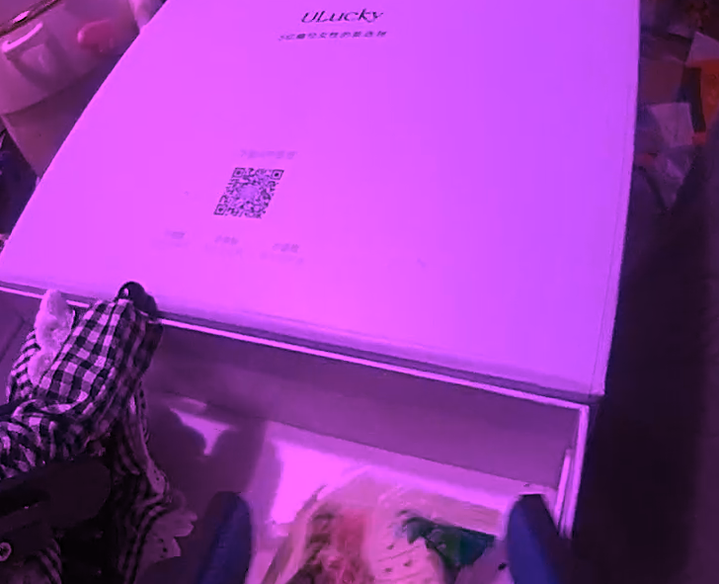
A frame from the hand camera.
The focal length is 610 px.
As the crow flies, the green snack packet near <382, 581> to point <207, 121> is 0.17 metres.
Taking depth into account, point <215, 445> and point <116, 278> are 0.07 metres apart.
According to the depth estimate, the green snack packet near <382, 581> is 0.14 metres from the camera.
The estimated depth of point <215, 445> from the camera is 0.21 metres.
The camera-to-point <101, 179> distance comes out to 0.22 metres.
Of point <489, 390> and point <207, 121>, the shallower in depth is point <489, 390>.
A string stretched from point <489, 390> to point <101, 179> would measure 0.16 metres.
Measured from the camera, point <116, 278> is 0.19 metres away.
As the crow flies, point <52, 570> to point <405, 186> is 0.15 metres.
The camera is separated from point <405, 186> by 0.17 metres.
